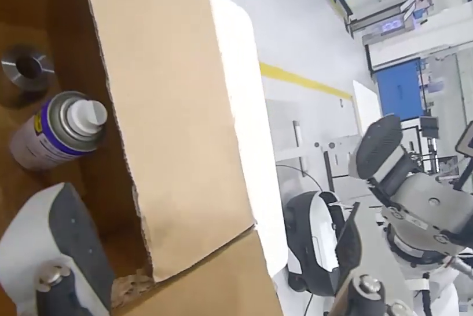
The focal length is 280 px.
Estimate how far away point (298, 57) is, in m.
2.711
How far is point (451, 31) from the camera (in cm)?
424.3
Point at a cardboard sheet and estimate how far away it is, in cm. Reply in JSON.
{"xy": [151, 9], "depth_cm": 17.1}
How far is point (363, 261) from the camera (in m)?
0.091
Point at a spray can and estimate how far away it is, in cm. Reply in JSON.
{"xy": [66, 128], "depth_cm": 18.3}
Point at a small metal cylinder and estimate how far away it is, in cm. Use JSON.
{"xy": [22, 75], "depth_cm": 21.4}
